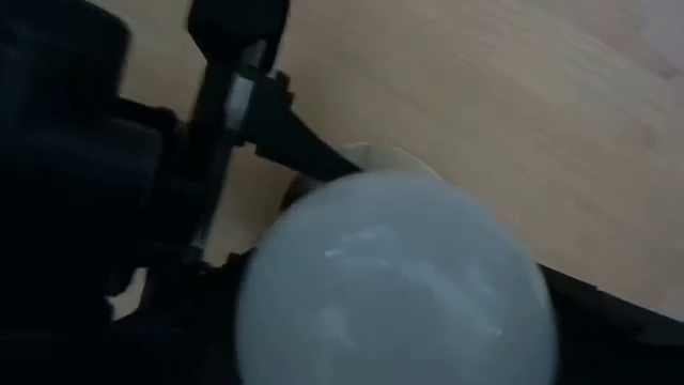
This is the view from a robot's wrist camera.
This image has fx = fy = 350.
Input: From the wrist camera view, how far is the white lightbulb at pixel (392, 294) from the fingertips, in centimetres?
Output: 4.4
